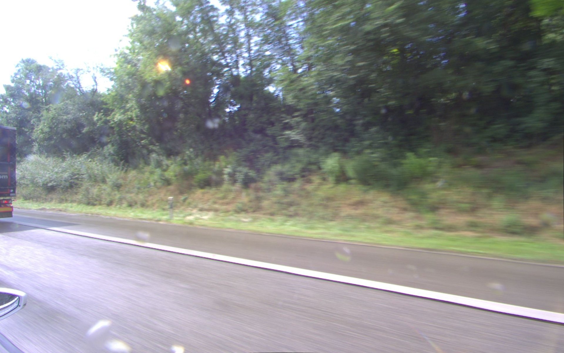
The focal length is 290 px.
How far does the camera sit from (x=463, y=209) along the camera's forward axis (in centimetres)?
935

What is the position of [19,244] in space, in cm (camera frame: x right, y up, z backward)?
(-657, -151, -721)

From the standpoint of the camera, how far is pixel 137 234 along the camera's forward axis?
8.77 meters

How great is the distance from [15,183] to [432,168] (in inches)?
684

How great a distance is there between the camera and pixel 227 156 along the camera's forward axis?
64.6ft

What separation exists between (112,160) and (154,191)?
27.0 feet

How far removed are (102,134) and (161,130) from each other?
8.32 meters

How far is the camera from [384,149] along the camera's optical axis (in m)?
13.4

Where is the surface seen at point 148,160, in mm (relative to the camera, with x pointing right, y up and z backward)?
(-11210, 1747, -24129)

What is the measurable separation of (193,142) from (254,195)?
432 inches

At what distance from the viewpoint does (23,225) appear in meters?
10.7

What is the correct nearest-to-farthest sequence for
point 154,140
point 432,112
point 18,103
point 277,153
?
point 432,112 < point 277,153 < point 154,140 < point 18,103

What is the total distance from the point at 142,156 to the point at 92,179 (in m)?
4.10

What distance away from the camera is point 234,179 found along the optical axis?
1617 cm

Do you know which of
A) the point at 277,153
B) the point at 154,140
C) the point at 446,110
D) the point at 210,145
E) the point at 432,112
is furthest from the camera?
the point at 154,140

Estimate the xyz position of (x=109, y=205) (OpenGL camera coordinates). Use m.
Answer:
(-11.81, -1.56, -19.69)

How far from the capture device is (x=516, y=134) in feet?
37.0

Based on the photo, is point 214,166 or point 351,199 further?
point 214,166

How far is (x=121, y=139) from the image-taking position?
2518 cm

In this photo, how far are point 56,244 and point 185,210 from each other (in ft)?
27.1

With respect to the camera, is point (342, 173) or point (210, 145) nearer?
point (342, 173)

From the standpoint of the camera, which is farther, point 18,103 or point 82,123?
point 18,103

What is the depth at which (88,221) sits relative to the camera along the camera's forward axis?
11810mm
